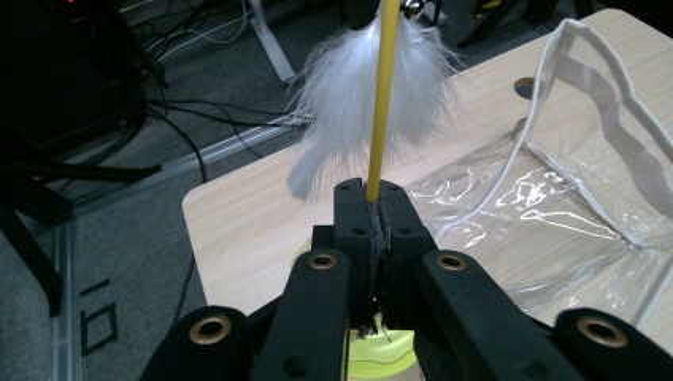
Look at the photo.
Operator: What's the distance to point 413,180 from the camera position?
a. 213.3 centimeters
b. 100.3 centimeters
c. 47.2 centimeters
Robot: c
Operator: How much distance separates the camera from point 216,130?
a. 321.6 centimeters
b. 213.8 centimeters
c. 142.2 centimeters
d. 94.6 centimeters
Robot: c
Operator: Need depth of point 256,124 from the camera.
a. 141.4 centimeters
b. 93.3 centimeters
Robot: a
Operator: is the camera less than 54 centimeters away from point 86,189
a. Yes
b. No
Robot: b
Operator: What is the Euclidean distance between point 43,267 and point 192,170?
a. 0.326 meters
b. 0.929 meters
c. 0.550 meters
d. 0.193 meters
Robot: c
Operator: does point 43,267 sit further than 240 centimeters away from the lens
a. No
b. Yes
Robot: a
